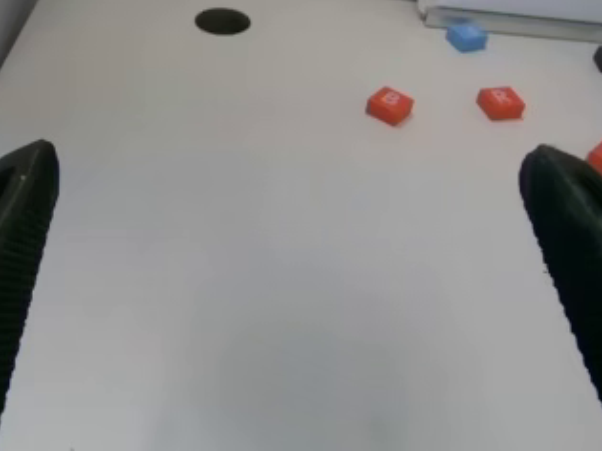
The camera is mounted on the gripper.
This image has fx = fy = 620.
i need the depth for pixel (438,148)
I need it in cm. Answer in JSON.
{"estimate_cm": 52.7}
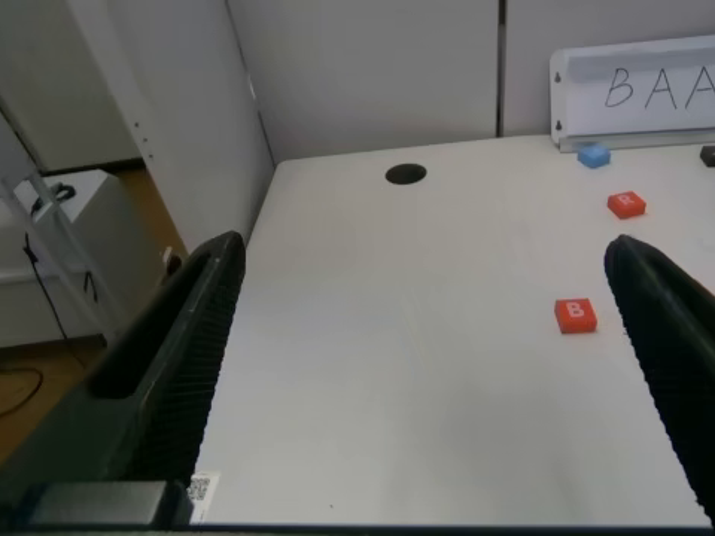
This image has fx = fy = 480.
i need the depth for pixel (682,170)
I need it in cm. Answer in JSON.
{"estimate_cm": 58.7}
